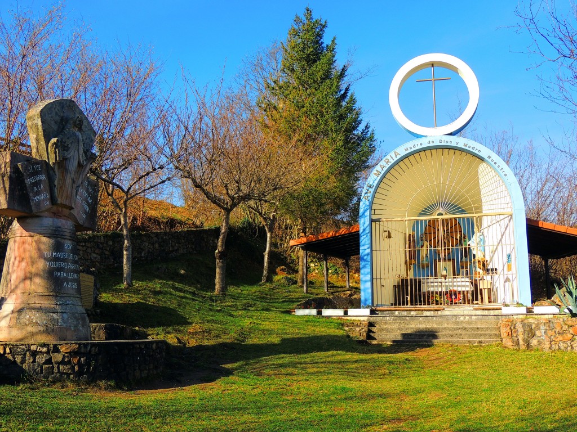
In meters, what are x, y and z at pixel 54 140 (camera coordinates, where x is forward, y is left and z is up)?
(8.68, 3.74, 1.21)

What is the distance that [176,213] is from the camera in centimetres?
2966

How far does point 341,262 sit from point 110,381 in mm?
22809

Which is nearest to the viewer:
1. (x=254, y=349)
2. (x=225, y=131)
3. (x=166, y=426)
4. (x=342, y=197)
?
(x=166, y=426)

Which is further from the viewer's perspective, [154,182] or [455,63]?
[154,182]

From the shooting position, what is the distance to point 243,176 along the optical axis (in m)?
18.8

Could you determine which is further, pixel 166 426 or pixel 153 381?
pixel 153 381

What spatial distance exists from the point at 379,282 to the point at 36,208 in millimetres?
10826

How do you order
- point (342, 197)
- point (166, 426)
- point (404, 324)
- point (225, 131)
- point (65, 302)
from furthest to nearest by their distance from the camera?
point (342, 197), point (225, 131), point (404, 324), point (65, 302), point (166, 426)

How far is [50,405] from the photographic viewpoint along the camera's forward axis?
21.0 feet

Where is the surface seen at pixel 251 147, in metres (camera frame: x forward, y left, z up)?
(19.53, 1.35, 2.47)

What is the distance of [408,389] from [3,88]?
12.6 m

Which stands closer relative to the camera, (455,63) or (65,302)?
(65,302)

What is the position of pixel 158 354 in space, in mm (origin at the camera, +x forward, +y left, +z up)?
(9383, 2259, -2406)

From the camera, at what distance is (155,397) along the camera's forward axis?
747 cm

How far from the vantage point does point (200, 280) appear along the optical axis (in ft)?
69.7

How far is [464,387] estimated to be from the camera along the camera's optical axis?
870cm

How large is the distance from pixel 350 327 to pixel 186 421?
28.5 feet

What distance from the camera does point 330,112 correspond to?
2617 cm

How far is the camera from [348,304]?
731 inches

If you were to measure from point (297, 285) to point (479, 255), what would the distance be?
9.50 metres

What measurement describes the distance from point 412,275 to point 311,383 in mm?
8831

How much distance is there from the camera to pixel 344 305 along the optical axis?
18.3m
